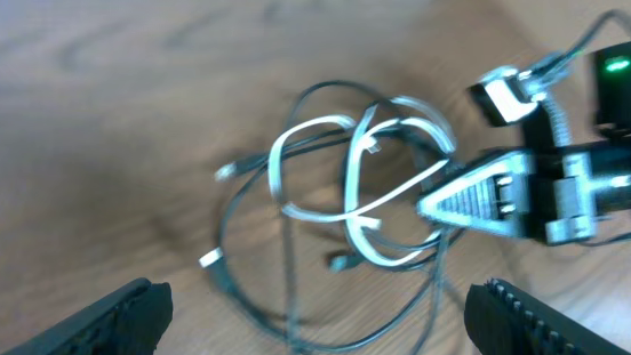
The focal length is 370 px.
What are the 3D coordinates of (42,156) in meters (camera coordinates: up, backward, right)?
(0.017, -0.307, -0.226)

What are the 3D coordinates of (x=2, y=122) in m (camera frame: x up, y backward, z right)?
(0.046, -0.309, -0.260)

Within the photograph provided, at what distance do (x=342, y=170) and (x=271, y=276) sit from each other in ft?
0.469

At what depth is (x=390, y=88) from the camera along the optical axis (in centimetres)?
50.8

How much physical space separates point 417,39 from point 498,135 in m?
0.199

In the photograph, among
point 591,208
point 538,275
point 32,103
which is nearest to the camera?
point 591,208

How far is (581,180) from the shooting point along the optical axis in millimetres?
235

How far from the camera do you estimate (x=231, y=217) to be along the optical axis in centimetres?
34.0

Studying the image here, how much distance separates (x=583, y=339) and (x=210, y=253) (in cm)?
29.1

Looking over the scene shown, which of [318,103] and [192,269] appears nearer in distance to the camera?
[192,269]

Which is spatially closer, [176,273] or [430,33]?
[176,273]

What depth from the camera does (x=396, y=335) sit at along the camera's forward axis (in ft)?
1.126

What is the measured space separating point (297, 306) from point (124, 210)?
167mm

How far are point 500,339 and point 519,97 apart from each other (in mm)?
231

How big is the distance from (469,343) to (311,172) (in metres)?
0.232

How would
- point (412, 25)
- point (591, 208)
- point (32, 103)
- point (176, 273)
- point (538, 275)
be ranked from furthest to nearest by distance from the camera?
point (412, 25)
point (538, 275)
point (32, 103)
point (176, 273)
point (591, 208)

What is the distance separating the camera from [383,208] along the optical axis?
0.407 m

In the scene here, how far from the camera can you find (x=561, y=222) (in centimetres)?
23.7

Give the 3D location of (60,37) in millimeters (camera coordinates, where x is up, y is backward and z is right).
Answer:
(139, -365, -253)

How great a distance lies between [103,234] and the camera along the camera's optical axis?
0.297 meters

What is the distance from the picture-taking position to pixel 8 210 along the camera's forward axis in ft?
0.922

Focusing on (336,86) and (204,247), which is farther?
(336,86)

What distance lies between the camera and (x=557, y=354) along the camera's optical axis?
6.2 cm
